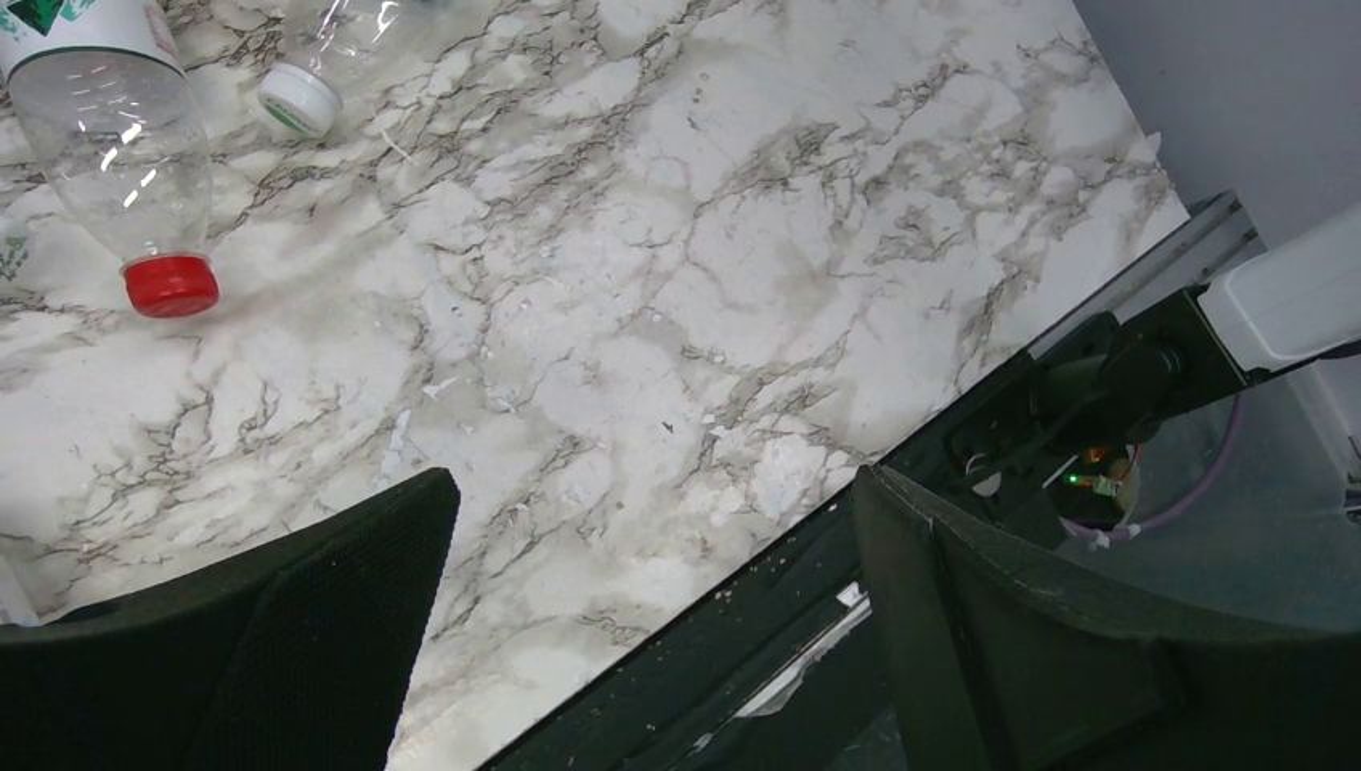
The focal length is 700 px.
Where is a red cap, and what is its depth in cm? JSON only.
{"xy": [172, 285], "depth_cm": 29.1}
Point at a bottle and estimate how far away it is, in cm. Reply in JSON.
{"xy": [106, 111], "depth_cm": 28.7}
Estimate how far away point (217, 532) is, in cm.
32.2
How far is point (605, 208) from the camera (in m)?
0.41
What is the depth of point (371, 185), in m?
0.37
